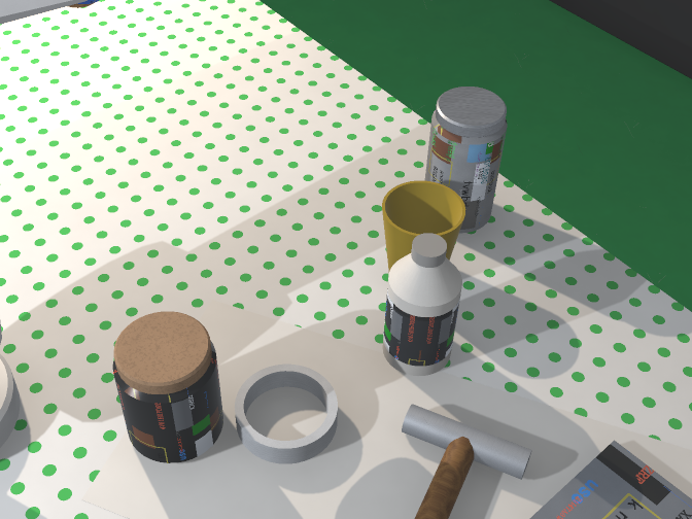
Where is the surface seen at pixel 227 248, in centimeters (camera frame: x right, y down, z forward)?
(-12.8, -1.2, 100.8)

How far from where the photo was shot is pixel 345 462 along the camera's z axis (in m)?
0.82

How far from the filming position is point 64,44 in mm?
1280

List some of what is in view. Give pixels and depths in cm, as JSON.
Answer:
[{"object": "cup", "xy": [420, 216], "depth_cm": 97.6}, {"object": "bottle", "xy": [421, 308], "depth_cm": 82.6}, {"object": "jar", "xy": [468, 148], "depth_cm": 94.3}, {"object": "hammer", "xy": [458, 457], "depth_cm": 80.2}]

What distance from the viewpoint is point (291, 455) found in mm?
813

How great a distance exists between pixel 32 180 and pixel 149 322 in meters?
0.39

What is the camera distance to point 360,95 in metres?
1.21

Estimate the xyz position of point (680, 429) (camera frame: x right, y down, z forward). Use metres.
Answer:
(0.300, 0.153, 0.860)

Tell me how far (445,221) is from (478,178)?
2.25 inches

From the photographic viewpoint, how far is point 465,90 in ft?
3.19

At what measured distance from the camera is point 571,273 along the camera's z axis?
99.5 cm

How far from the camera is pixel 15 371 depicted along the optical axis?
2.901ft

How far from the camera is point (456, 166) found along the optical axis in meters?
0.96

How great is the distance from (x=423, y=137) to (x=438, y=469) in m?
0.48

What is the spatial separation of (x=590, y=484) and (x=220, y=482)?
1.030 ft
